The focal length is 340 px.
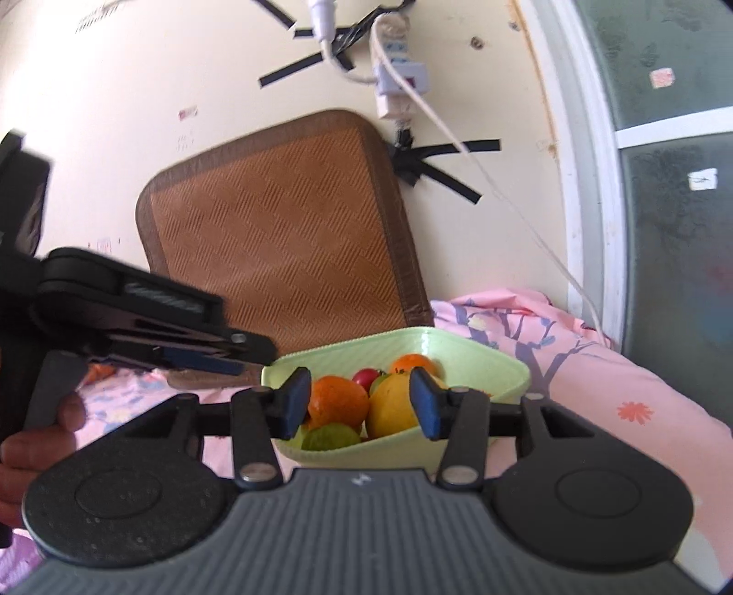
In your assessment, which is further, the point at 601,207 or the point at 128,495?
the point at 601,207

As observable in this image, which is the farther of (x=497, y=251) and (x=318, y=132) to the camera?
(x=497, y=251)

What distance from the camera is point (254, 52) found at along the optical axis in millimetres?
411

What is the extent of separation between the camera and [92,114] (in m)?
0.41

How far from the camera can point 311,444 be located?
6.84 inches

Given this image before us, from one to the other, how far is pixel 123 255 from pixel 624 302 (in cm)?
76.3

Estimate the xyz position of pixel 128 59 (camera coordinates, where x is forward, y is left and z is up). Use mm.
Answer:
(397, 408, 419)

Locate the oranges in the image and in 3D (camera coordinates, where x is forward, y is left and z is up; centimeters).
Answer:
(337,402), at (20.0, 1.2, -6.6)

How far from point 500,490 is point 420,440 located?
0.12 m

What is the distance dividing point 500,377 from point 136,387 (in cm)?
46.9

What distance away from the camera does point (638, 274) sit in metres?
0.34

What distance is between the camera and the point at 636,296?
0.35 m

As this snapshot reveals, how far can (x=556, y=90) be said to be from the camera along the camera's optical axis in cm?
39.3

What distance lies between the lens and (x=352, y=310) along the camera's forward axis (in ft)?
1.53

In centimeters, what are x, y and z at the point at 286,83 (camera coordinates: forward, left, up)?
(42.5, 10.4, 30.7)

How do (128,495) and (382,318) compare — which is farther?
(382,318)

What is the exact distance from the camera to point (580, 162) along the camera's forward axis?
404 millimetres

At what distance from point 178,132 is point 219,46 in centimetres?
15.8

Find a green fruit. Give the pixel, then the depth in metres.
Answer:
(330, 436), 0.177 metres
